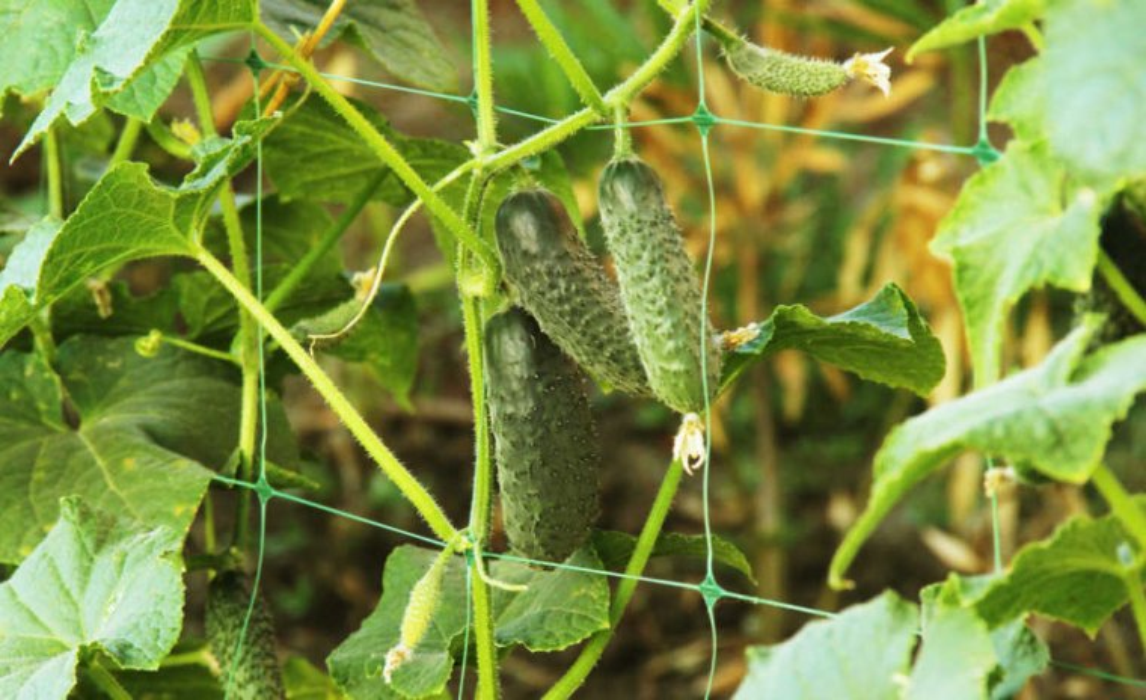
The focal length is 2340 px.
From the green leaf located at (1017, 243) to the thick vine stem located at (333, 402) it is 0.322 m.
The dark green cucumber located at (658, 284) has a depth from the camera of 0.965 m.
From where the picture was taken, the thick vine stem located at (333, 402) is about 1.048 m away.
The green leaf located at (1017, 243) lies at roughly 0.899 m from the camera.
